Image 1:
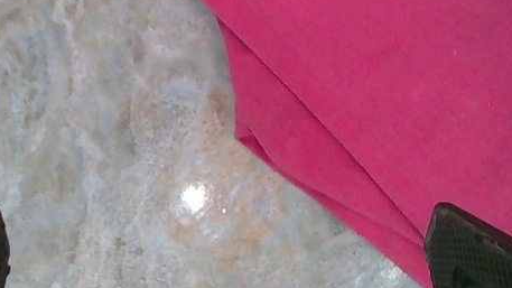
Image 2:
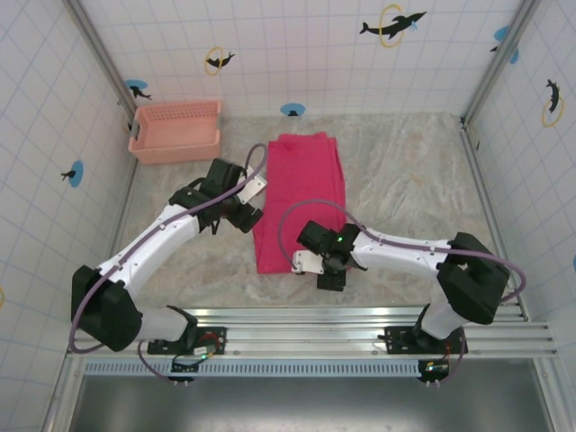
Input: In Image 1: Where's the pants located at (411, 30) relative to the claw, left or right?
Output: right
